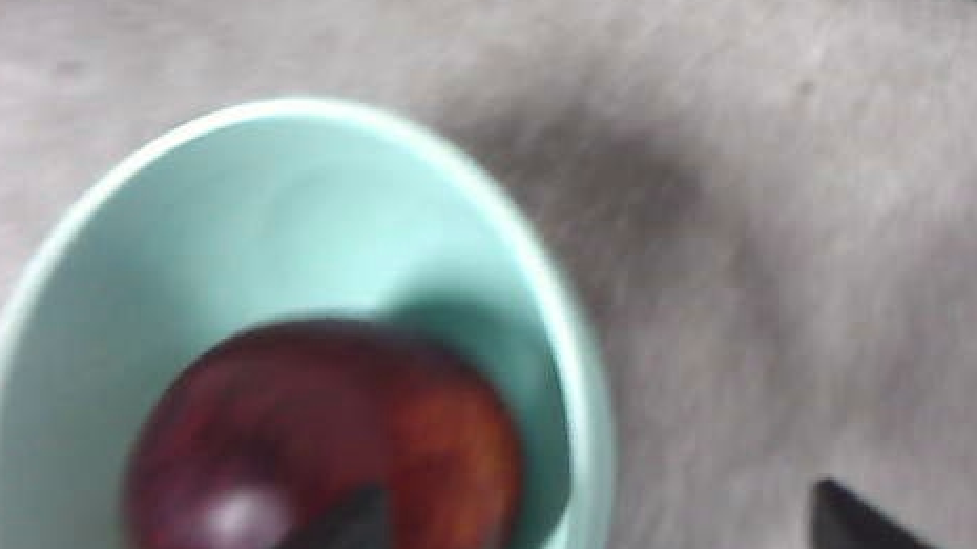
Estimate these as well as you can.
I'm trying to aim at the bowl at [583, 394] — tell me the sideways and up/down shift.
3 mm to the left, 7 mm up
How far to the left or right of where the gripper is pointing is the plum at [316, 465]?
43 mm to the left
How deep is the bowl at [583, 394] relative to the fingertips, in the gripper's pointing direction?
20 mm
